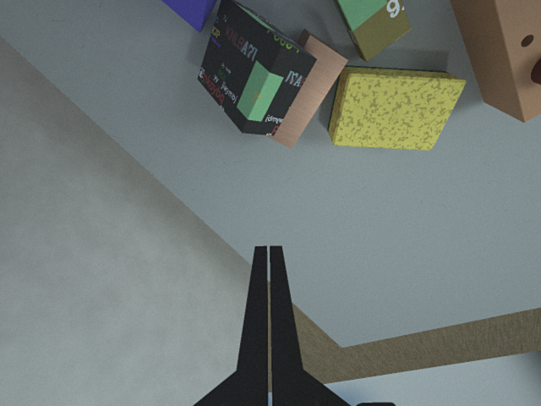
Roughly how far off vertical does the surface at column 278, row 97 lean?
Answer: About 51 deg.
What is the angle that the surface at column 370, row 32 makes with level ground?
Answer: About 0 deg.
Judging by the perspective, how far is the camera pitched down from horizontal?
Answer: About 50 deg.
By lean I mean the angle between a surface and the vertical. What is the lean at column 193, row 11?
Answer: About 36 deg.
